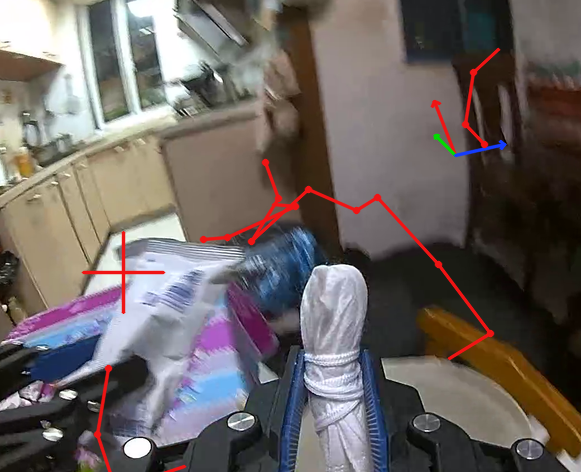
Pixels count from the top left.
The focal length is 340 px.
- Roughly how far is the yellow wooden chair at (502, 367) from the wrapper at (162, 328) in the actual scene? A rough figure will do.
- 346 mm
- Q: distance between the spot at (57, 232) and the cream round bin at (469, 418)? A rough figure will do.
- 2066 mm
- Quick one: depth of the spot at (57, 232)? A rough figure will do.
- 1648 mm
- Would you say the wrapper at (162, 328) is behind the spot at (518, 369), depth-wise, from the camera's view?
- No
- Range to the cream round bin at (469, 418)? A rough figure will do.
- 306 mm
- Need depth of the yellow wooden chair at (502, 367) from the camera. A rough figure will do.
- 307 mm
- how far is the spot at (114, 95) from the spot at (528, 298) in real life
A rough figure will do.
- 3465 mm
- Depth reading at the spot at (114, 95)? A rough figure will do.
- 2758 mm
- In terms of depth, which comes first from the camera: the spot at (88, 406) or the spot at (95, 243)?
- The spot at (88, 406)
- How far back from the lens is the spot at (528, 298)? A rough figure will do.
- 1026 mm
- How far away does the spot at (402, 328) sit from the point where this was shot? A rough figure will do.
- 870 mm
